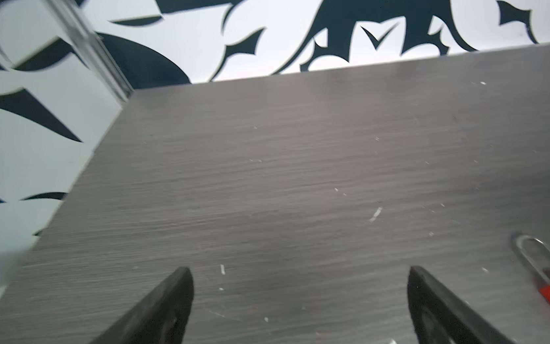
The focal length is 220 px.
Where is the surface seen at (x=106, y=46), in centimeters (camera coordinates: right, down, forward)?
(-35.6, -25.2, 49.4)

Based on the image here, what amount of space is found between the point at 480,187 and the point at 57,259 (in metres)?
0.53

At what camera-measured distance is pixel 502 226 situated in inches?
9.15

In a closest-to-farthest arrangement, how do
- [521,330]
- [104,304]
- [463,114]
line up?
1. [521,330]
2. [104,304]
3. [463,114]

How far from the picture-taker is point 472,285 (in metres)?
0.21

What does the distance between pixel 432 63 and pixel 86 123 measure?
0.74 m

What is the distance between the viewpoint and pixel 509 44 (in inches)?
18.24

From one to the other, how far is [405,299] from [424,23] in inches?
20.75

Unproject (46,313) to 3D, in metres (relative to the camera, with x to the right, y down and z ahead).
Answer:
(-0.234, 0.136, 0.267)

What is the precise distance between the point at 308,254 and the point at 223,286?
9.5 cm

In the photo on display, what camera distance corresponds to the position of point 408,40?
18.39 inches

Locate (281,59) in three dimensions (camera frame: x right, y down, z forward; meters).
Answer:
(0.017, -0.250, 0.506)

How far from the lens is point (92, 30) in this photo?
468 mm

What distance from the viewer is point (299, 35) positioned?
46.9 cm

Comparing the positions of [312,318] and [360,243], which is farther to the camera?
[360,243]

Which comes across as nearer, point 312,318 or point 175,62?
point 312,318

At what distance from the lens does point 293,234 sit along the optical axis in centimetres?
27.0

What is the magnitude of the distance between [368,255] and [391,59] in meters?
0.47

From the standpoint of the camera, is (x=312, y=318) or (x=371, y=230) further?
(x=371, y=230)

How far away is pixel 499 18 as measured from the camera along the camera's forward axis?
427mm

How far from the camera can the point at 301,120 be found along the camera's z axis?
38.7cm

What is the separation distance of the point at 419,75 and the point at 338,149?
264 millimetres

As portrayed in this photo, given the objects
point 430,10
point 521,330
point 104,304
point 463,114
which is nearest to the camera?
point 521,330
